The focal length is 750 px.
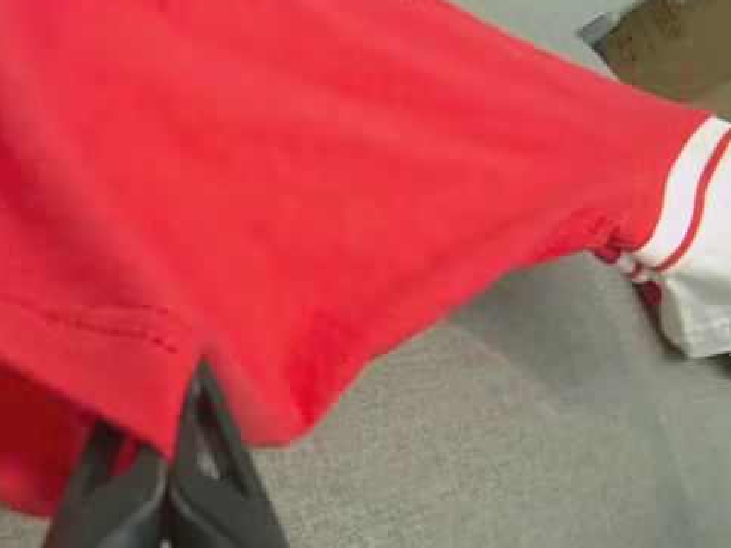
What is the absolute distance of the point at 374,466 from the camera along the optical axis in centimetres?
24.1

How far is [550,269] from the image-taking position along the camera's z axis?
386mm

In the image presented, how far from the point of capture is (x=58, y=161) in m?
0.156

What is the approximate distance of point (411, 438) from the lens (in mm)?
259

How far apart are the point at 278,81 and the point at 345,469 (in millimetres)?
125

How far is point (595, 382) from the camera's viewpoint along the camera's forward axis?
37.3 centimetres

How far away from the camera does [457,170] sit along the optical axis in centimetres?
28.5

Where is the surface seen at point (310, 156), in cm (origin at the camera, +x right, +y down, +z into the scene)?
(-1.8, -3.7, 24.6)

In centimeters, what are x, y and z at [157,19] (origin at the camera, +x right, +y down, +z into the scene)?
(-6.2, -7.8, 22.8)

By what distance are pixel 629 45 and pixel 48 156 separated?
1.153 m

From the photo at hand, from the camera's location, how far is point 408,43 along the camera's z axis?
292 mm

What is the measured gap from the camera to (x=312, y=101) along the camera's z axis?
0.844 ft

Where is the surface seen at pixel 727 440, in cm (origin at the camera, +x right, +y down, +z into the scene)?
(19.2, 9.3, 46.9)

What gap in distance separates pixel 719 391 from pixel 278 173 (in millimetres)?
349

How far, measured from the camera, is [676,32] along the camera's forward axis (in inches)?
45.80

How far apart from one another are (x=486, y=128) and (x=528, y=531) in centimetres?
14.8
